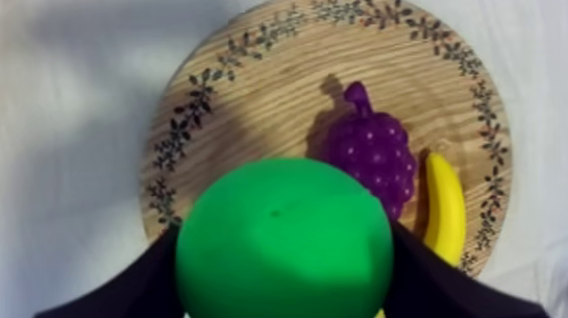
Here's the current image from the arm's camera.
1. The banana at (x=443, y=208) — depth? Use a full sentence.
From where the picture was taken, the banana at (x=443, y=208) is about 31.4 centimeters away.
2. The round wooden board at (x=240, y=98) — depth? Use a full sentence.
From where the picture was taken, the round wooden board at (x=240, y=98) is about 30.2 centimeters away.
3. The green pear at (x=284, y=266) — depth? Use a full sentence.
From where the picture was taken, the green pear at (x=284, y=266) is about 10.0 centimeters away.
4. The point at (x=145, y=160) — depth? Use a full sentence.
From where the picture was taken, the point at (x=145, y=160) is about 29.9 centimeters away.
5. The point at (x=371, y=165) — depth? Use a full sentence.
From where the picture was taken, the point at (x=371, y=165) is about 27.7 centimeters away.
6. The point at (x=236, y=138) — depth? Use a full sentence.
From where the picture was taken, the point at (x=236, y=138) is about 31.0 centimeters away.
